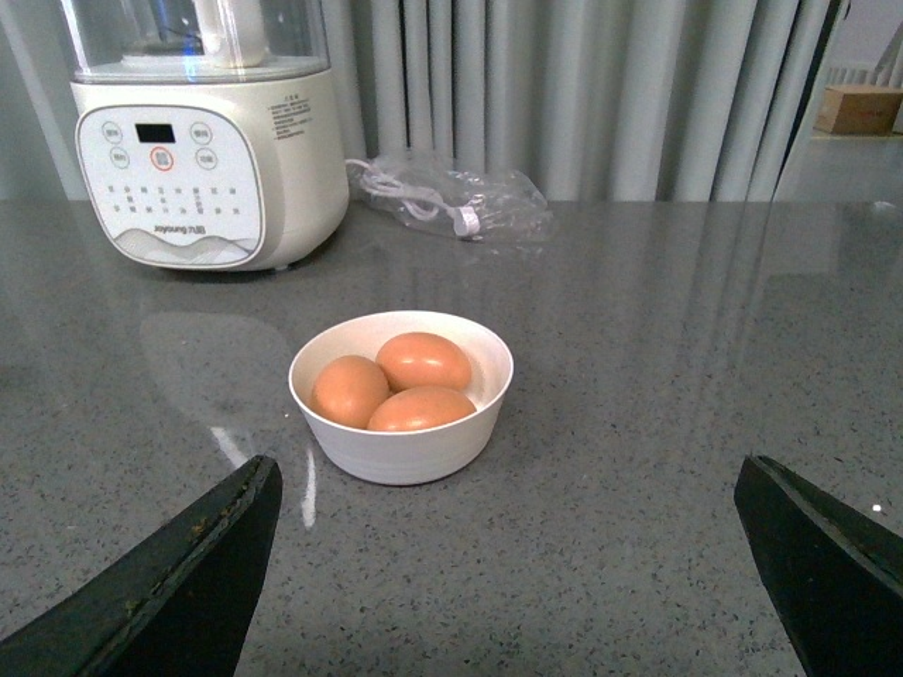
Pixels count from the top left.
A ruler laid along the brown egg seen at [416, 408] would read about 2 inches.
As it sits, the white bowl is 2 inches tall.
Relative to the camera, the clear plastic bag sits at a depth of 25 inches.
